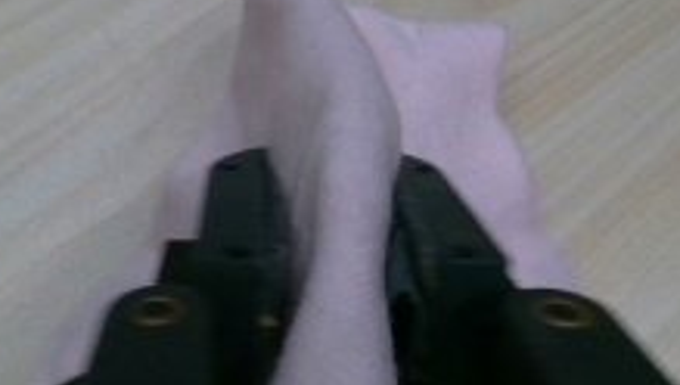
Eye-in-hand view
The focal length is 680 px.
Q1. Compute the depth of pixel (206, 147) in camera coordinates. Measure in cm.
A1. approximately 12.9 cm

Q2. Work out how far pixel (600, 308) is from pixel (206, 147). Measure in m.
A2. approximately 0.079 m

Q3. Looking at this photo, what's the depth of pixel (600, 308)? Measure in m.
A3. approximately 0.074 m

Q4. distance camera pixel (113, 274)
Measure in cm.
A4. approximately 12.6 cm

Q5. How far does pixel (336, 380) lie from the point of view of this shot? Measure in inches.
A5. approximately 3.0 in

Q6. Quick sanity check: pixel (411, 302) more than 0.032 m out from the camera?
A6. yes

